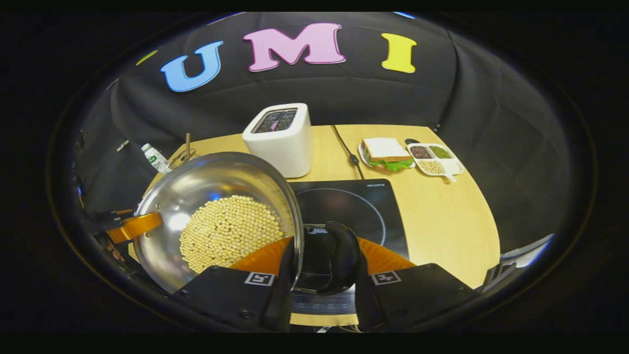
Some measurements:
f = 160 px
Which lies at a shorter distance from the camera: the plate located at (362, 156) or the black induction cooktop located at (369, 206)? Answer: black induction cooktop
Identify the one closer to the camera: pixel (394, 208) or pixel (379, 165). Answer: pixel (394, 208)
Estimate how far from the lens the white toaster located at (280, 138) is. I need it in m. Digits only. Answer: 0.277
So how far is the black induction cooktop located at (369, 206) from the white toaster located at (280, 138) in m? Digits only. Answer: 0.211
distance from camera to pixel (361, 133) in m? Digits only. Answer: 0.493
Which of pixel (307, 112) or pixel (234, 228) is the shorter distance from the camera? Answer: pixel (234, 228)
